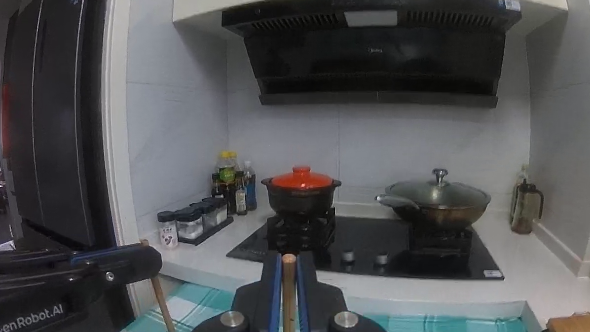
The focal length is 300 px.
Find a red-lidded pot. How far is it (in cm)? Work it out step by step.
Pixel: (301, 192)
Endpoints: (268, 190), (334, 190)
Size in the image = 334 - 268 = 66 px
Physical size: about 19.6 cm
Distance = focal length * physical size / size in the image = 300 * 19.6 / 66 = 89.1 cm
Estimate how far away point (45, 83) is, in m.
0.805
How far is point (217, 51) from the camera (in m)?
1.141
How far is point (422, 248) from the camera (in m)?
0.767
